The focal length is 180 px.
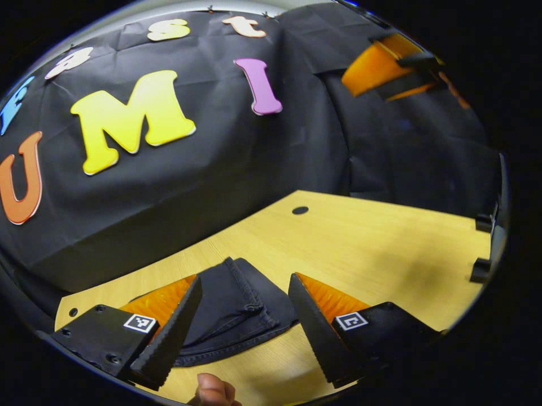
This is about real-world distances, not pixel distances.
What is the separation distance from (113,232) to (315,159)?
67.7 cm

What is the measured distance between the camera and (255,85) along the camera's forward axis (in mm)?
431

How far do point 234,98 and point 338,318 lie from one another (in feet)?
1.776

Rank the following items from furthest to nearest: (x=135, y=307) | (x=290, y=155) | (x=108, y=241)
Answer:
(x=290, y=155)
(x=108, y=241)
(x=135, y=307)

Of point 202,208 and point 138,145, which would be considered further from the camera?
point 202,208

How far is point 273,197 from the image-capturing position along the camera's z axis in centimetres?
57.3

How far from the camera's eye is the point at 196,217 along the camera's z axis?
436mm

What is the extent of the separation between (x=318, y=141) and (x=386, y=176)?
385 mm

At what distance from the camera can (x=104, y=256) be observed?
277mm

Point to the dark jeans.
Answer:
[232, 313]

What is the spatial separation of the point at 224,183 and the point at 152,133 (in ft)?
0.792

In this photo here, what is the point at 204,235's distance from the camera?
0.459 meters

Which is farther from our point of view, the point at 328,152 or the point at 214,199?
the point at 328,152

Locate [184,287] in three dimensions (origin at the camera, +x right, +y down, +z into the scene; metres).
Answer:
(-0.060, 0.070, 0.107)

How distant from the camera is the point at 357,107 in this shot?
1.861 feet

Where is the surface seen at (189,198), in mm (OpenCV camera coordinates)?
(-202, -13, 420)

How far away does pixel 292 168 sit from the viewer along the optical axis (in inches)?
23.13

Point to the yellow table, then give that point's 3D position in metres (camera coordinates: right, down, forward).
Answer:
[367,254], at (0.201, 0.115, 0.319)

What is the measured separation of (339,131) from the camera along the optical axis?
2.165 ft
